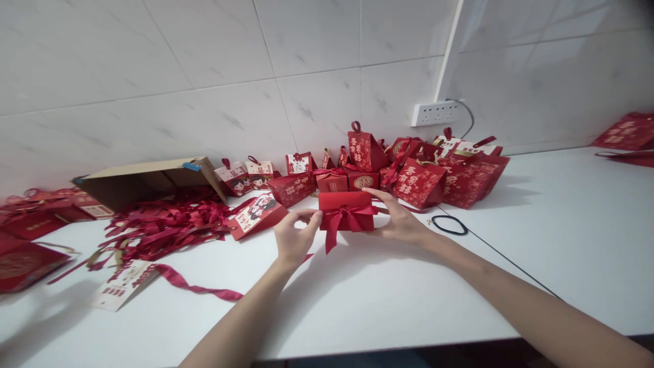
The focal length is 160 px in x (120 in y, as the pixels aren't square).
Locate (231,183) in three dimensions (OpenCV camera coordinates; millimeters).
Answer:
(-324, -8, 577)

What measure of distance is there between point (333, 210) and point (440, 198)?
0.31m

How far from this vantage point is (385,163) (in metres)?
0.48

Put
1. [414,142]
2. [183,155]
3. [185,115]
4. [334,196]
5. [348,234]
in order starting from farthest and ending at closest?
[183,155]
[185,115]
[414,142]
[348,234]
[334,196]

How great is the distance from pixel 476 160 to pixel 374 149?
220 mm

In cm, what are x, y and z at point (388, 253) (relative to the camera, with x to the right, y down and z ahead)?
(12.7, 17.2, 30.7)

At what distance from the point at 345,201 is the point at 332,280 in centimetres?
17.8

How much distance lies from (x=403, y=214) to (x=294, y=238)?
176mm

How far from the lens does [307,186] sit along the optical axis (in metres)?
0.53

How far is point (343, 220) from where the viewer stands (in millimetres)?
269

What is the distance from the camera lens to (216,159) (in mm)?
594

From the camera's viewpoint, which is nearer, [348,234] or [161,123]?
[348,234]

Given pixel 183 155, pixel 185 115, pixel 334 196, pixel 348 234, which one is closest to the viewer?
pixel 334 196

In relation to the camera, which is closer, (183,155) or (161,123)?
(161,123)

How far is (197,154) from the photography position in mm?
578

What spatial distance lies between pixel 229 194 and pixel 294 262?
46.7cm

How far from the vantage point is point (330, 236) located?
0.27 metres

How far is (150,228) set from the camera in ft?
1.38

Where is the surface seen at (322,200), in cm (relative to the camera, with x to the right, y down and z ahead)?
(0.1, 3.6, 28.1)

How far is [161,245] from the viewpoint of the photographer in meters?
0.39

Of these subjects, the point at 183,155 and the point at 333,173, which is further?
the point at 183,155

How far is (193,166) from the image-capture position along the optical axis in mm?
451

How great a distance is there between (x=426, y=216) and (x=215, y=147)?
712 mm
